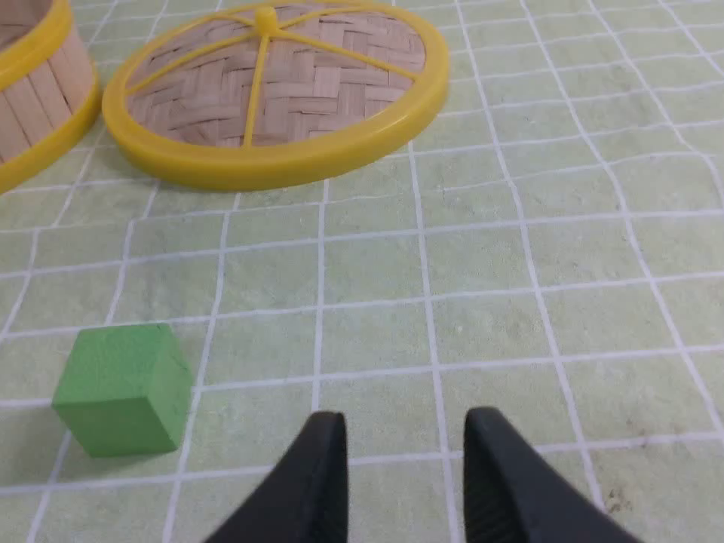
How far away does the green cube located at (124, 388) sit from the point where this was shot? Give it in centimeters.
The depth is 23cm.
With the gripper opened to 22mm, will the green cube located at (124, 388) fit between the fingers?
No.
